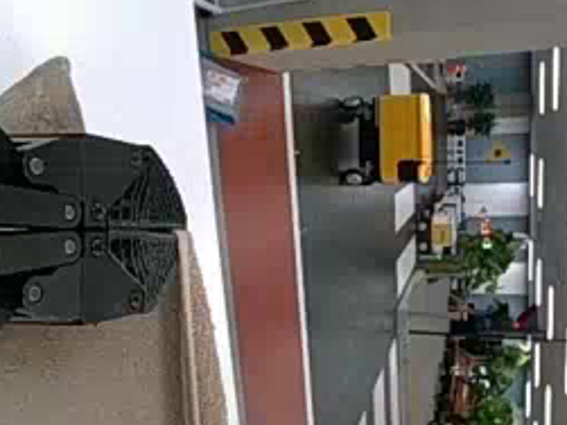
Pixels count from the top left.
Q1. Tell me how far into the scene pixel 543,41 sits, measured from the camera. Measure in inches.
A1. about 84.3 in

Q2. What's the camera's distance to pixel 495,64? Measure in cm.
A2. about 1092.4 cm

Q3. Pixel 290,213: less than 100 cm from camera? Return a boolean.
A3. false

